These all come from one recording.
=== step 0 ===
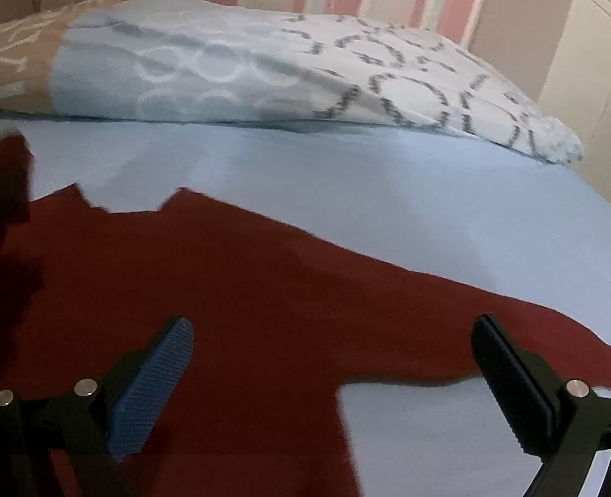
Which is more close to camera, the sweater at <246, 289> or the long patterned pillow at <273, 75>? The sweater
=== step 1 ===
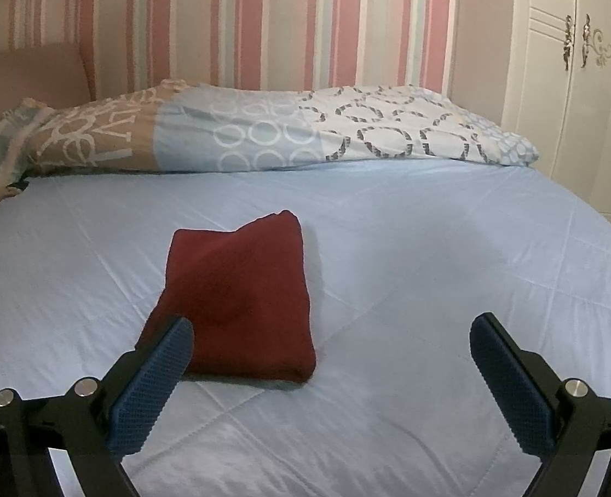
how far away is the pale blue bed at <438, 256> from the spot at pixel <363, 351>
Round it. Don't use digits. Eleven inches
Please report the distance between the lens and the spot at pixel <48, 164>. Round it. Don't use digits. Thirty-six inches
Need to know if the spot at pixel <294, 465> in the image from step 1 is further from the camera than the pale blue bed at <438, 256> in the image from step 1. No
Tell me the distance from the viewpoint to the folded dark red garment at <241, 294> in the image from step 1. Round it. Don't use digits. Sixteen inches
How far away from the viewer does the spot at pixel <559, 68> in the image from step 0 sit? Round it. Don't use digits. Thirty-one inches
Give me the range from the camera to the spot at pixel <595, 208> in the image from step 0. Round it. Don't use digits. Twenty-two inches
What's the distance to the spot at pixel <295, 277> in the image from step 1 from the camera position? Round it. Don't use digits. Seventeen inches
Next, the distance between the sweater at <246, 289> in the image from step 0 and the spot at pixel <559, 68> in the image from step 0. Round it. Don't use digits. Forty-eight inches
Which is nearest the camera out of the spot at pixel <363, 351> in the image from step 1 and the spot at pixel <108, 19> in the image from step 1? The spot at pixel <363, 351> in the image from step 1
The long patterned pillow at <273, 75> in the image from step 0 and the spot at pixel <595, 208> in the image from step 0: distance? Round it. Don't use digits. Twenty-nine inches
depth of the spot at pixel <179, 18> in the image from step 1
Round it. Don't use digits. Fifty-seven inches
